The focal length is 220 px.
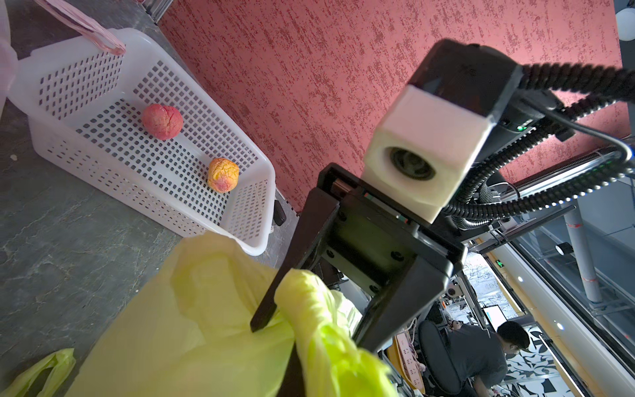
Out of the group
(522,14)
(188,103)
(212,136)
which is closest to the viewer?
(188,103)

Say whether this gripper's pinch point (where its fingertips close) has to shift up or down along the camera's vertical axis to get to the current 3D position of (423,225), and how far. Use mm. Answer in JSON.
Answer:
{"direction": "up", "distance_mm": 35}

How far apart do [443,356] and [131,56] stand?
1678 millimetres

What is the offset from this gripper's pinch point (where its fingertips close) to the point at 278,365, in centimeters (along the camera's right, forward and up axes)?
(-1.8, 1.5, -2.8)

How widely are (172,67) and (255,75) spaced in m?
0.306

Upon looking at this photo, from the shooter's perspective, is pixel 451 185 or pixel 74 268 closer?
pixel 451 185

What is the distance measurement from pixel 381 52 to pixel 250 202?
51.5cm

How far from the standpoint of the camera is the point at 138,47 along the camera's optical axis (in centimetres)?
37.4

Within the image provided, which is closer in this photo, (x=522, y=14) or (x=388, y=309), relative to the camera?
(x=388, y=309)

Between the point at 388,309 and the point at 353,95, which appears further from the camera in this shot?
the point at 353,95

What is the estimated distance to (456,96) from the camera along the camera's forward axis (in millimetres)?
69

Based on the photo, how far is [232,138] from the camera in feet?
1.654

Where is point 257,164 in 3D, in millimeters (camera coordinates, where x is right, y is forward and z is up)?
(-140, 548, 75)

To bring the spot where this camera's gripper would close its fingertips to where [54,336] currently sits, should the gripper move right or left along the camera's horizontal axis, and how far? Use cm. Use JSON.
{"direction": "left", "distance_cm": 26.7}

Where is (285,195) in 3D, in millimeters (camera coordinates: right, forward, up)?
(-113, 848, 7)

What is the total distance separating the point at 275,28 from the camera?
2.038ft

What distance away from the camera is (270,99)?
704 millimetres

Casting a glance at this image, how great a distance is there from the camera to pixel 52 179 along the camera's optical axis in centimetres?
28.0

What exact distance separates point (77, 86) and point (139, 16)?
38.3 cm

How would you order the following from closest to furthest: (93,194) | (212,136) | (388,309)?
(388,309), (93,194), (212,136)

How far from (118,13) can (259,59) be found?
0.318m

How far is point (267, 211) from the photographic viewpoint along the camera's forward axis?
0.464 m

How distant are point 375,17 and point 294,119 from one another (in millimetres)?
334

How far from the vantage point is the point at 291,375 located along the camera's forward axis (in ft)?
0.209

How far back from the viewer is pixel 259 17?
0.615 m

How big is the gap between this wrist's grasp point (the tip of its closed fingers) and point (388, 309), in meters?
0.041

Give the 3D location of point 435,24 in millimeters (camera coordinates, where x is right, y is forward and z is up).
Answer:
(310, 571, 414)
